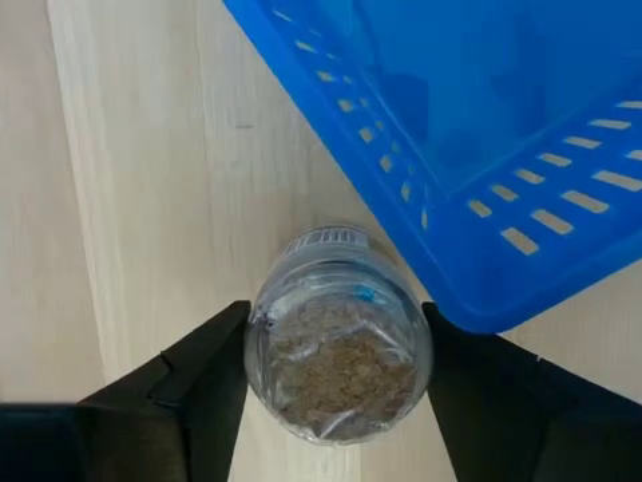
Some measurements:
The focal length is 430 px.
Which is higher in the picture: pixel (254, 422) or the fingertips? the fingertips
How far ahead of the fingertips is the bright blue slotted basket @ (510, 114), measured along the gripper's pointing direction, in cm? about 2.6 cm
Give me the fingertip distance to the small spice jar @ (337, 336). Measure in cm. about 3.0 cm
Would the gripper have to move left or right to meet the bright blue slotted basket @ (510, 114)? right
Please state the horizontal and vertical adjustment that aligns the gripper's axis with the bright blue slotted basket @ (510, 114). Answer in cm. right 4.9 cm / up 4.9 cm
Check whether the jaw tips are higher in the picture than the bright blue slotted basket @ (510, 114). no
